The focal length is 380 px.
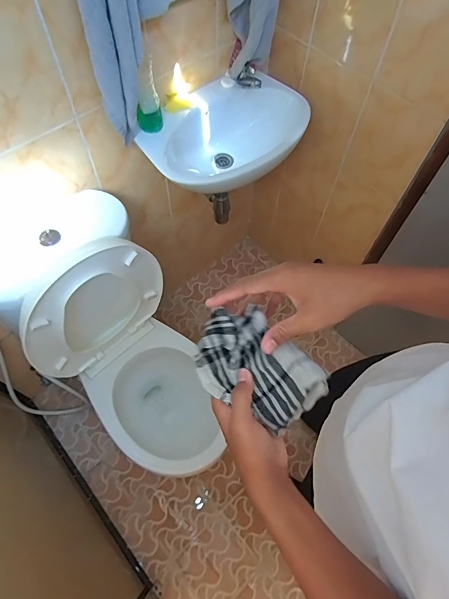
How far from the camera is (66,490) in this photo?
1.220 meters

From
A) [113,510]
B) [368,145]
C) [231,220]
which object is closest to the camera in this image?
[368,145]

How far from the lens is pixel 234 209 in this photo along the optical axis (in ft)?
5.093

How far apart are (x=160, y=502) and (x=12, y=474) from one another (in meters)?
0.471

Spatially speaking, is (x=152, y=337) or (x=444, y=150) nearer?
(x=444, y=150)

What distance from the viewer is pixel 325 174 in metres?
1.183

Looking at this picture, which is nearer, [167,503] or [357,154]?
[357,154]

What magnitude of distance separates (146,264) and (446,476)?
75.3 cm

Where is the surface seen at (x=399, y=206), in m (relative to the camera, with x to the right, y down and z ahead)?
(0.484, -0.258, 1.031)

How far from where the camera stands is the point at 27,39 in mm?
631

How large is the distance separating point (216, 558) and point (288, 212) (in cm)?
120.2

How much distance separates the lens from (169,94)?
910 mm

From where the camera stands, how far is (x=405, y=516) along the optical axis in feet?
0.908

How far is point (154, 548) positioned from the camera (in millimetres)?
1214

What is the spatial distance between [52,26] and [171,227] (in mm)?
724

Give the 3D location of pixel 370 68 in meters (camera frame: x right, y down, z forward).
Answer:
(0.340, -0.539, 0.871)

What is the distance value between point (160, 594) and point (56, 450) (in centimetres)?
55.8

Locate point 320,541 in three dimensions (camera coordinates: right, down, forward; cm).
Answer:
(9.5, 24.1, 37.4)

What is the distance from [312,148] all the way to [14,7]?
2.661 ft

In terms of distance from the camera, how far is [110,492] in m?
1.270

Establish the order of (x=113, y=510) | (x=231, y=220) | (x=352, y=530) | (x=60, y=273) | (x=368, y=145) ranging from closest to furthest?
1. (x=352, y=530)
2. (x=60, y=273)
3. (x=368, y=145)
4. (x=113, y=510)
5. (x=231, y=220)

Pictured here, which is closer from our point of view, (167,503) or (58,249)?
(58,249)

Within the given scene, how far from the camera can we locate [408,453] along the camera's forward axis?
0.305m
